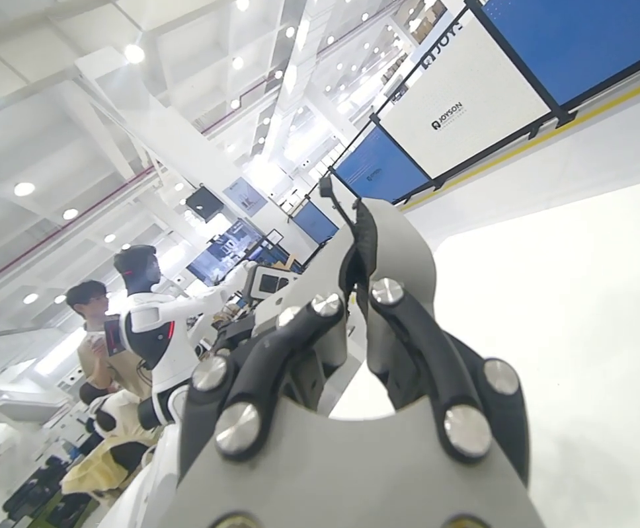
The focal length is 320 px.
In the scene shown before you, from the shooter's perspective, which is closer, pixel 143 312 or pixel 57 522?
pixel 143 312

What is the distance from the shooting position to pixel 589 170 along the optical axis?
1.342 metres

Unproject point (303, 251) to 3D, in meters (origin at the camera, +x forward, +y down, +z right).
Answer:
(5.861, -0.297, -0.223)

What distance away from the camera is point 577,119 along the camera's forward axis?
167.6cm

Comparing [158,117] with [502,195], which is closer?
[502,195]

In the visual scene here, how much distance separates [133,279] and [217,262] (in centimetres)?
408.5

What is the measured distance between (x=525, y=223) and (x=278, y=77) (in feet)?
28.364

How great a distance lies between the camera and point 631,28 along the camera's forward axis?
4.190ft

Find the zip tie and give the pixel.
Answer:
[331, 191]

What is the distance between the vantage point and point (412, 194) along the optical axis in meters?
3.401

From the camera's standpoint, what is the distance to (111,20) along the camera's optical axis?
4.750 meters

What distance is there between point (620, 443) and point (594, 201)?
0.345 m

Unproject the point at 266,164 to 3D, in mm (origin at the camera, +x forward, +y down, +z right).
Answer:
(7479, -2567, -1244)

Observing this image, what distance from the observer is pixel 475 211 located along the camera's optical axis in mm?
2065

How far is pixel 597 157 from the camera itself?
1345 mm

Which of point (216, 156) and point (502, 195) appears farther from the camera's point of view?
point (216, 156)

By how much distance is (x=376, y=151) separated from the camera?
3260 mm

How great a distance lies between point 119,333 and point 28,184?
20.256 ft
